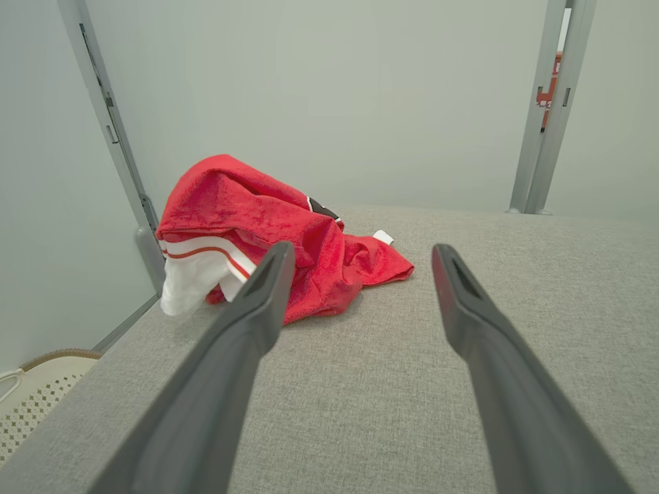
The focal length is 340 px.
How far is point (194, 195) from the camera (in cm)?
23.9
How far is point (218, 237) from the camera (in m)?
0.26
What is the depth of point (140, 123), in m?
0.83
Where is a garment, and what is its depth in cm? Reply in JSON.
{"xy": [234, 211], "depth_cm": 24.3}
